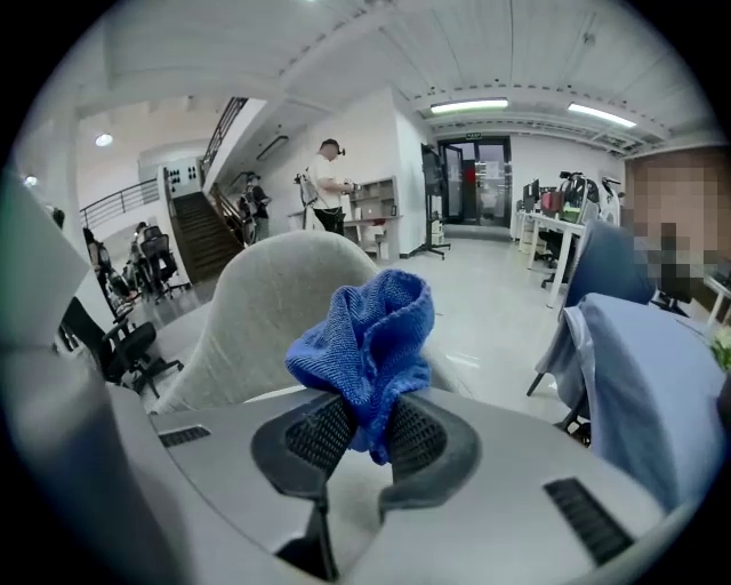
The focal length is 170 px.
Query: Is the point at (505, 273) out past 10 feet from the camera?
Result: no
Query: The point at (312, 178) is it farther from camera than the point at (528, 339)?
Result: yes
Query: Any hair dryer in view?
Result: no
